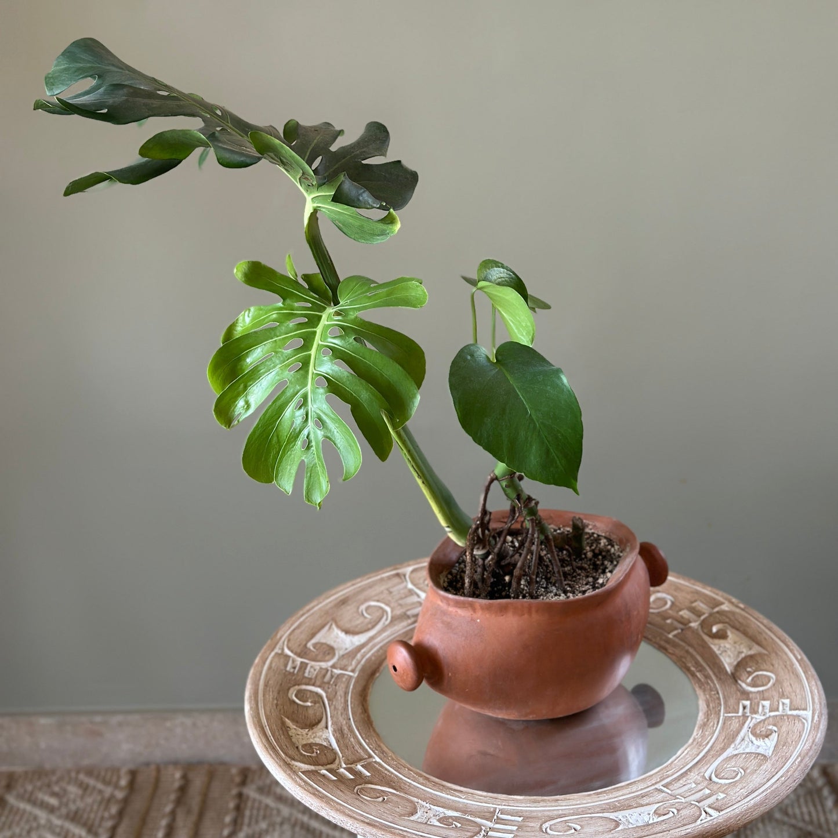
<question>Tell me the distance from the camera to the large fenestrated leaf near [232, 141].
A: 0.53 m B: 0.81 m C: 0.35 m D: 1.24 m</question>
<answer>D</answer>
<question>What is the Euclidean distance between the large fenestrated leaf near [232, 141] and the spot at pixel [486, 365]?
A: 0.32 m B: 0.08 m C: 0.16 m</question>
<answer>A</answer>
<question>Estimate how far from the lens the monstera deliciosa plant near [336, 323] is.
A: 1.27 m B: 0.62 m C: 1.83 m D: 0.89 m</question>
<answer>A</answer>
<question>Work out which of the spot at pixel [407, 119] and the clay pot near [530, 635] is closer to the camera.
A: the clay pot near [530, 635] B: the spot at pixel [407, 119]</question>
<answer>A</answer>
